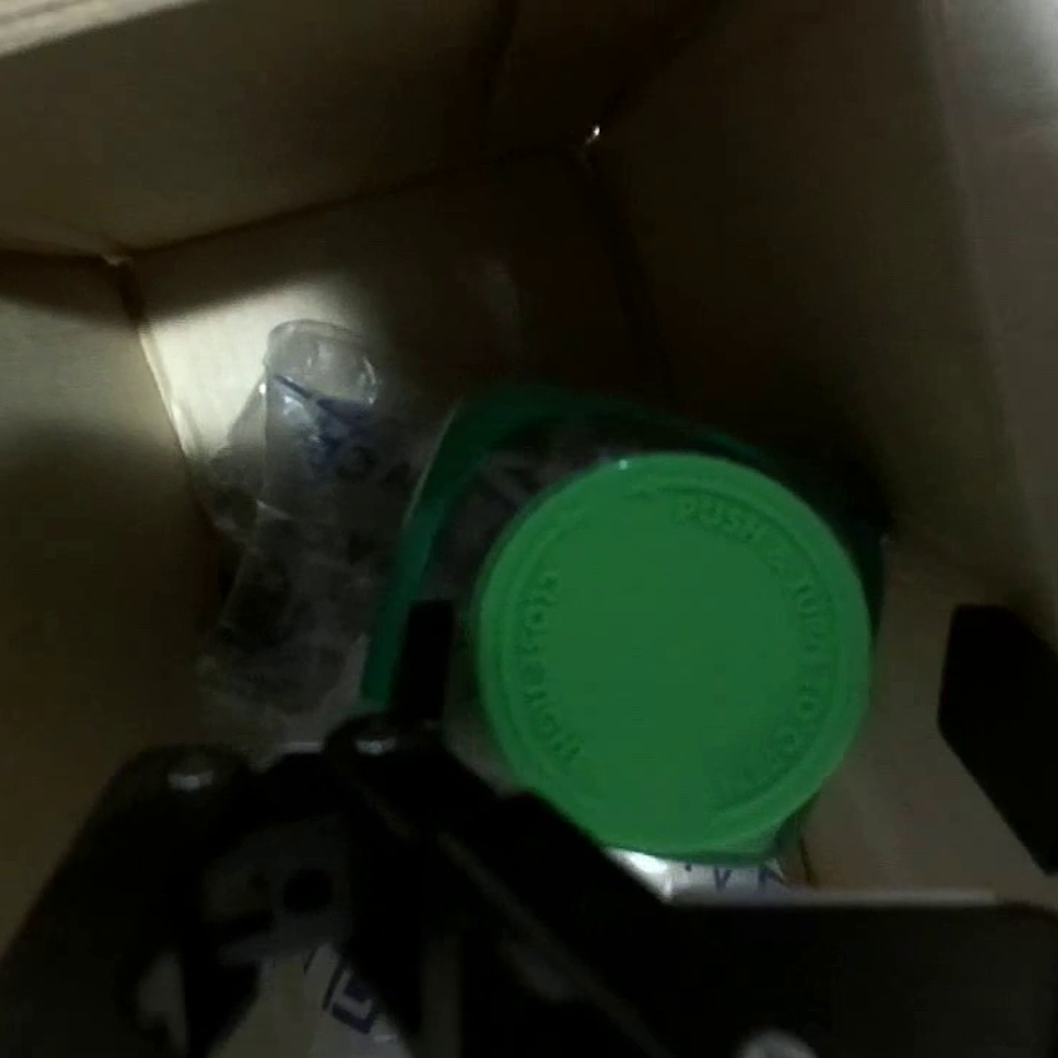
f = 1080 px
Is the lid less wide than 30 millimeters?
1) No 2) Yes
1
What horizontal direction, left or right, takes the lid to the box at x=997, y=244 in this picture?
1) right 2) left
1
Which way does the lid have to go in the picture to reach the box at x=997, y=244? Up or down?
1) down 2) up
2
